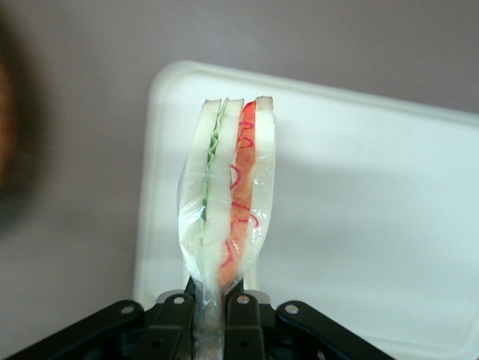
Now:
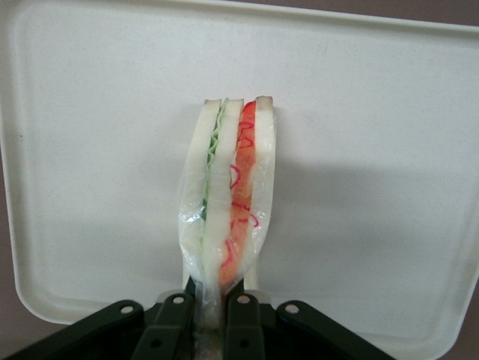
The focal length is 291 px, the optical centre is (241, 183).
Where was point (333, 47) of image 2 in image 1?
[419, 130]
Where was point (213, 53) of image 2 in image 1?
[327, 126]
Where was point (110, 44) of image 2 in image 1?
hidden
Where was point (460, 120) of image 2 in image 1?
out of view
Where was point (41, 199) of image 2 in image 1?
[168, 225]
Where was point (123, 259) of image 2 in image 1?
hidden
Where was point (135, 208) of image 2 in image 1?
hidden
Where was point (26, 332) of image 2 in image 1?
hidden
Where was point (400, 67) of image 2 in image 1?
[467, 148]
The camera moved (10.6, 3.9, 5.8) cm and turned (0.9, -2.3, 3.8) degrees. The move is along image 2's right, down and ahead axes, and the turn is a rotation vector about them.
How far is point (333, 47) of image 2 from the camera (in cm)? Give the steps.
Same point in image 1: (419, 130)
Lens distortion: small
With the camera's turn undone = (419, 130) rotated by (-0.9, 2.3, -3.8) degrees = (431, 121)
Shift in x = 431 − 333 = 98 px
Pixels from centre = 431 − 241 = 190 px
Depth = (focal length × move right − pixels from centre × move ahead) ÷ shift = (291 × 10.6 − 190 × 5.8) ÷ 98 = (3084.6 − 1102) ÷ 98 = 1982.6 ÷ 98 = 20.2 cm
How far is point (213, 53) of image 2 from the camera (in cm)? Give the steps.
Same point in image 1: (327, 126)
Lens distortion: small
With the camera's turn undone = (327, 126) rotated by (-0.9, 2.3, -3.8) degrees = (336, 124)
Shift in x = 336 − 213 = 123 px
Pixels from centre = 336 − 241 = 95 px
Depth = (focal length × move right − pixels from centre × move ahead) ÷ shift = (291 × 10.6 − 95 × 5.8) ÷ 123 = (3084.6 − 551) ÷ 123 = 2533.6 ÷ 123 = 20.6 cm
